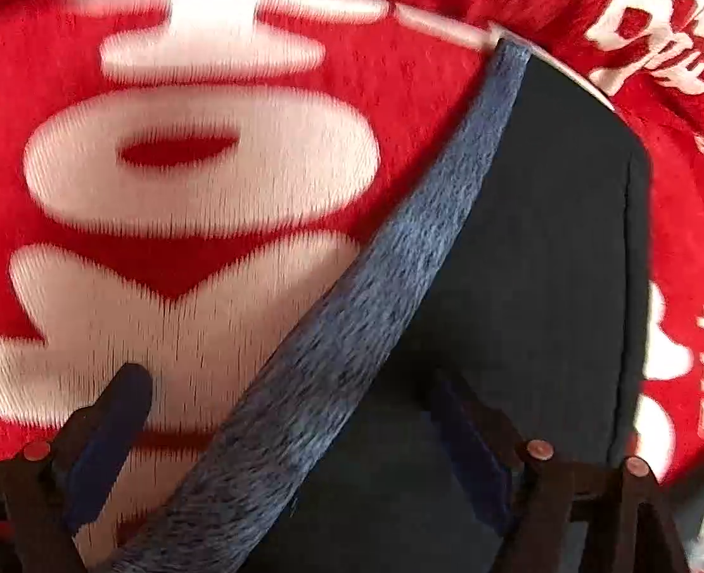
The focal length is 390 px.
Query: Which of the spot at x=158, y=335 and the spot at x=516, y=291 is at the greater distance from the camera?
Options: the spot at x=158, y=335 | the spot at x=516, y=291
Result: the spot at x=516, y=291
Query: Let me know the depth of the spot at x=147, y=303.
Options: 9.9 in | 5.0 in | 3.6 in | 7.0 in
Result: 5.0 in
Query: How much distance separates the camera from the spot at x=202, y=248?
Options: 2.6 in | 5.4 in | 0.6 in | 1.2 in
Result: 5.4 in
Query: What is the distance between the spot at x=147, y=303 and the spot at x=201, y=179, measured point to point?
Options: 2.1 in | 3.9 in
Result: 2.1 in
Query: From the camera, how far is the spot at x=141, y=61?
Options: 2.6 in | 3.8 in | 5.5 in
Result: 5.5 in
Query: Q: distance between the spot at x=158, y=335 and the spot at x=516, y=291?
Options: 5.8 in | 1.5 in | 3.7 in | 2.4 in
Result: 5.8 in
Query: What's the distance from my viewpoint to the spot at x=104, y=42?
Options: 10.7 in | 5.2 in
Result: 5.2 in
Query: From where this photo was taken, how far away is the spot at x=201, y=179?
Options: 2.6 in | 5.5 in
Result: 5.5 in
